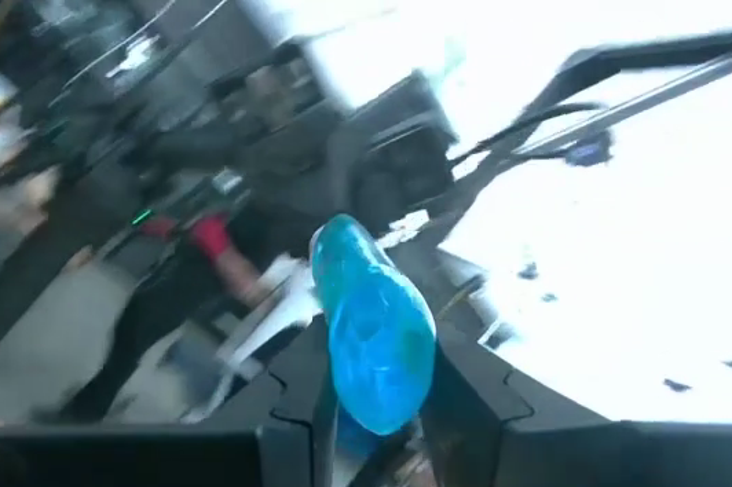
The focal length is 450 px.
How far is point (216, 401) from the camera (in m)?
2.553
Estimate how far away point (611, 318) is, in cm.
273.3
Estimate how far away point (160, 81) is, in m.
4.136
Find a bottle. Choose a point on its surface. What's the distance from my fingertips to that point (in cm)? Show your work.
Where the fingertips would meet: pixel (378, 329), depth: about 11.0 cm
Bottle: pixel (379, 315), depth: about 8.5 cm
Forward = object depth - fingertip depth = 8.5 - 11.0 = -2.5 cm
Right of the fingertips: about -0.2 cm
Down from the fingertips: about -0.7 cm
Total distance = sqrt(forward^2 + right^2 + down^2) = sqrt((-2.5)^2 + (-0.2)^2 + (-0.7)^2) = 2.6 cm
